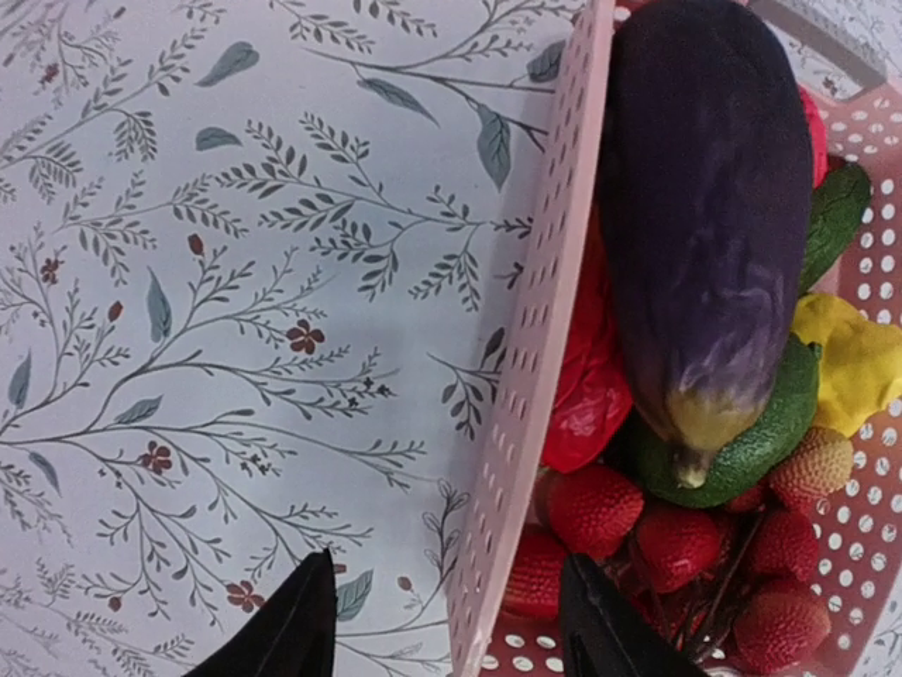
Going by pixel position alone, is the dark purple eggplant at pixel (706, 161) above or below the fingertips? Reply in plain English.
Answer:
The dark purple eggplant at pixel (706, 161) appears above the fingertips in the image.
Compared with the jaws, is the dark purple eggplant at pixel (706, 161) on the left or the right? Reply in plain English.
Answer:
Relative to the gripper, the dark purple eggplant at pixel (706, 161) is on the right.
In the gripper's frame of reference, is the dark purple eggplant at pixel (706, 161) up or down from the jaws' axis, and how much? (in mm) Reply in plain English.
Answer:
The up/down offset of the dark purple eggplant at pixel (706, 161) from the tool axis, in the gripper frame, is 81 millimetres up.
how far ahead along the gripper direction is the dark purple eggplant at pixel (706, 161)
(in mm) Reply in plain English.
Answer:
The axial distance from the jaws to the dark purple eggplant at pixel (706, 161) is 50 millimetres.
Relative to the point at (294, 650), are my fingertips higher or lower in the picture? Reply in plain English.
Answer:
In the picture, the fingertips appear higher than the point at (294, 650).
